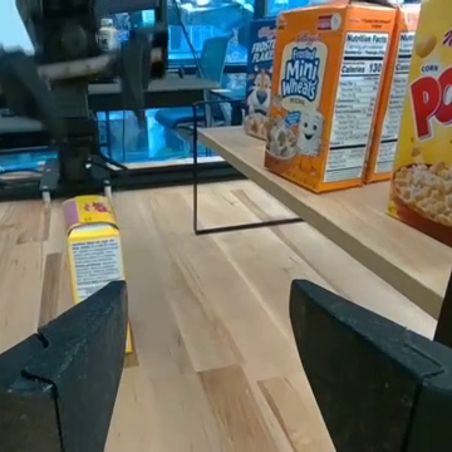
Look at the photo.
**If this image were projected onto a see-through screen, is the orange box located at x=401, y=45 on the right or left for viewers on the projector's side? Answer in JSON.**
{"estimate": "right"}

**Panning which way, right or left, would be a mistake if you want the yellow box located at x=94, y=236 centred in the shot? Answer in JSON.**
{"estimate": "right"}

